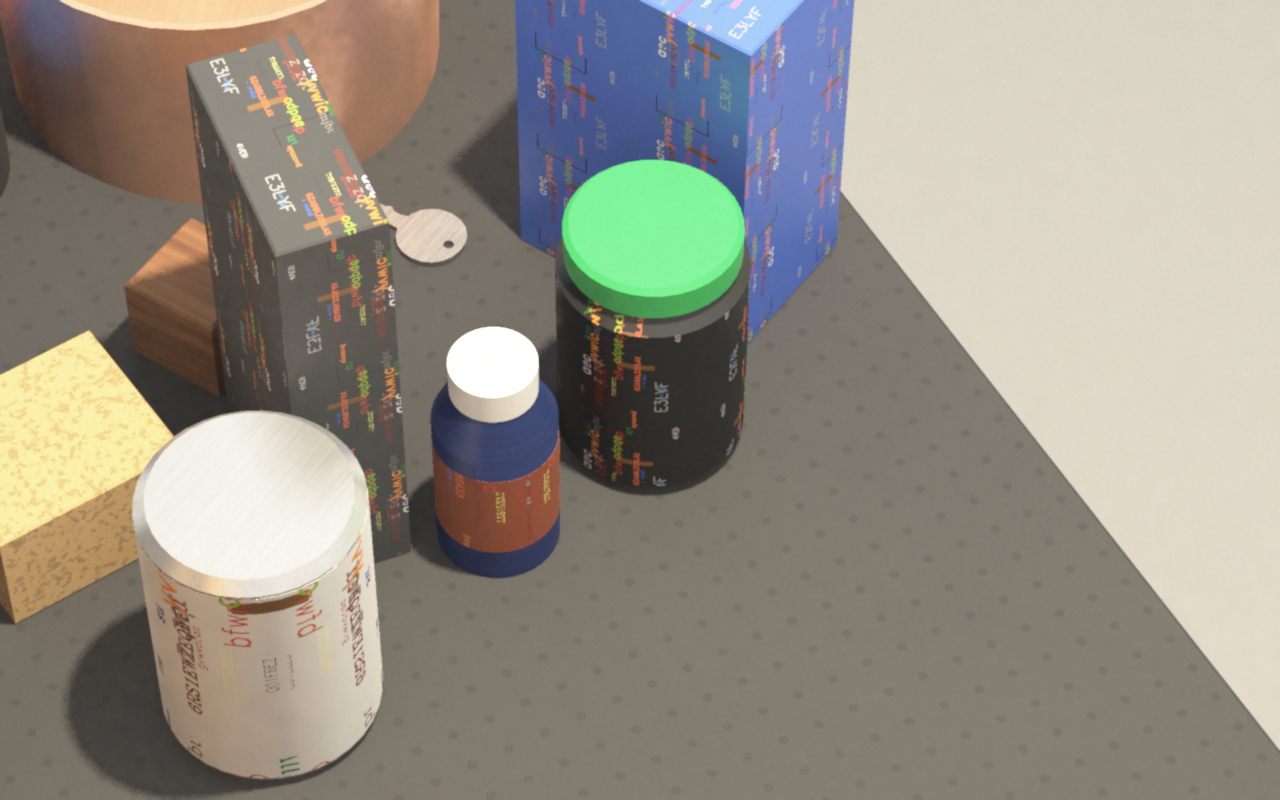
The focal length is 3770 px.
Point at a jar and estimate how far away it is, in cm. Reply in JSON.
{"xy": [651, 323], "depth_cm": 125.3}
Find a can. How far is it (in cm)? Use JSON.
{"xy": [260, 593], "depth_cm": 116.2}
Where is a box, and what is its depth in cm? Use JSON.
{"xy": [301, 265], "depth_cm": 117.0}
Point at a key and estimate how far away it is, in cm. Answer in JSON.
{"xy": [428, 236], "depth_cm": 139.3}
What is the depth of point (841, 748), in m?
1.255
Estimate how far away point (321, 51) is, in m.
1.358
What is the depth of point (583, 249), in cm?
125.1
